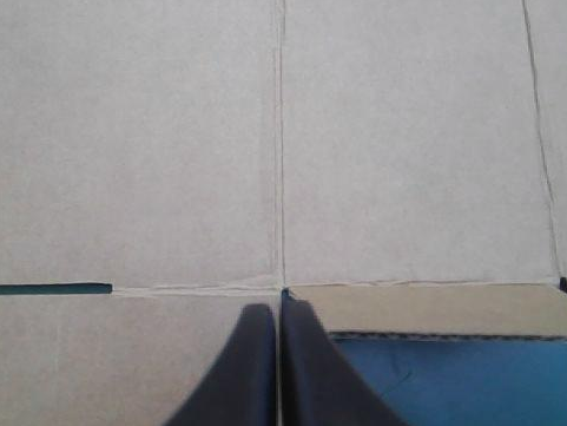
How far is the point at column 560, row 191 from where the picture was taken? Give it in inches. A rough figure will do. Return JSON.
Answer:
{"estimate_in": 10}
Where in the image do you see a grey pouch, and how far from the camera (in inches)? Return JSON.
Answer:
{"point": null, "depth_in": null}
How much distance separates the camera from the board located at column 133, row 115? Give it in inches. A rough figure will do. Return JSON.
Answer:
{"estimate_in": 9}
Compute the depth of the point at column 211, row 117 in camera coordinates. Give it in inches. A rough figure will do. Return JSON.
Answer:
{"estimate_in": 10}
